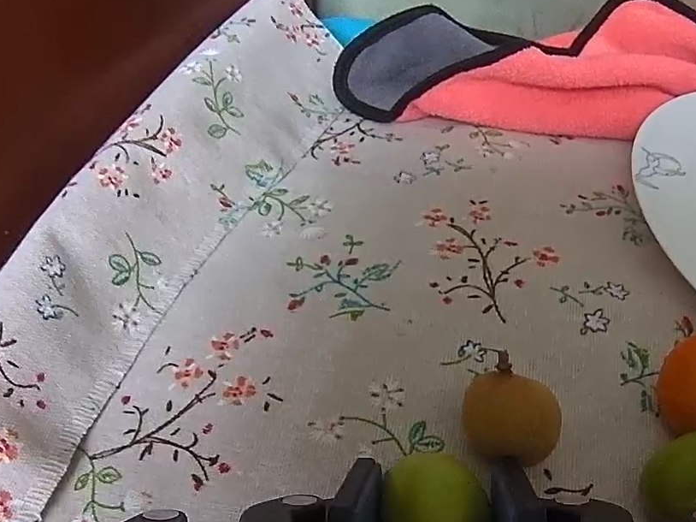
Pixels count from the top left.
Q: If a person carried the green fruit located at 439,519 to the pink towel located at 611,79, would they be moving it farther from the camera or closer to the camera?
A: Farther.
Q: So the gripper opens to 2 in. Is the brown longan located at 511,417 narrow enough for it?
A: Yep.
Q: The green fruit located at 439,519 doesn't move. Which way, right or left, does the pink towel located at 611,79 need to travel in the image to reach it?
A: Left.
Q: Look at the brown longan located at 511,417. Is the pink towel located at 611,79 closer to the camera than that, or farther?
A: Farther.
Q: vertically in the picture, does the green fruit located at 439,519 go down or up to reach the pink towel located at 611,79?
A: Up.
